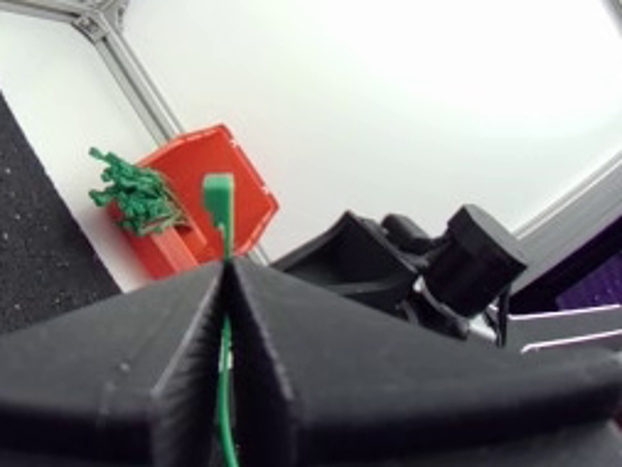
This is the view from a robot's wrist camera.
What's the camera's distance to pixel (97, 72), in centimetres?
Depth: 77.0 centimeters.
In the actual world, pixel (414, 33) is how far from pixel (522, 109), in centimetres?
My estimate is 21.1 centimeters.
Pixel (571, 84) and pixel (60, 13): distance, in centimetres?
About 81.0 centimeters apart.
If you stretched a string from pixel (97, 72) straight to pixel (475, 443), how long would it be, in centimetres?
84.1 centimeters or so.
